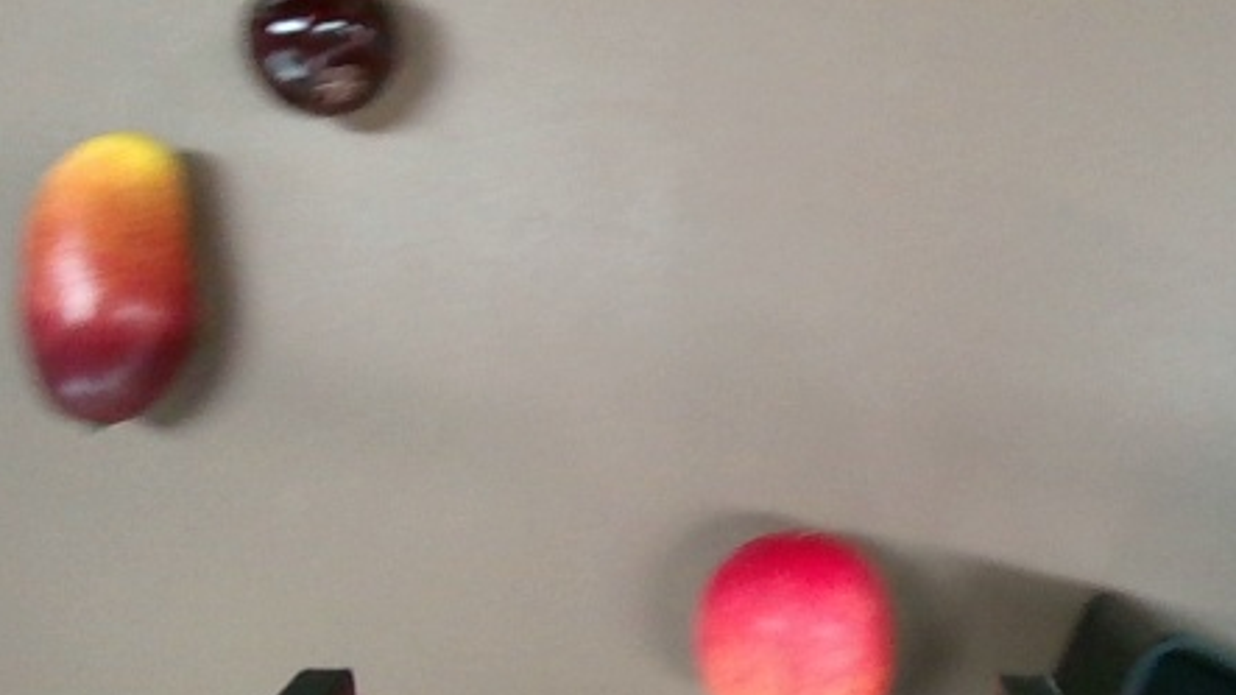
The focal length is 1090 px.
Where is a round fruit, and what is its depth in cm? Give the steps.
Position in the image: (796, 637)
Edge pixels: (693, 641), (902, 641)
Span in the image = 902 - 693 = 209 px
Real span ≈ 7.8 cm
Distance = focal length × real span / span in the image = 1090 × 7.8 / 209 = 40.7 cm
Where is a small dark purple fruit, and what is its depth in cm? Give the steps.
Position in the image: (319, 40)
Edge pixels: (246, 41), (397, 41)
Span in the image = 397 - 246 = 151 px
Real span ≈ 5.8 cm
Distance = focal length × real span / span in the image = 1090 × 5.8 / 151 = 41.9 cm
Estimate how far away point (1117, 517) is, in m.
0.443
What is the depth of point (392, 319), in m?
0.472
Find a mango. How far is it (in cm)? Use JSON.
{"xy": [110, 274], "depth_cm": 43.0}
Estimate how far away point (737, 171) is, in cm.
45.6
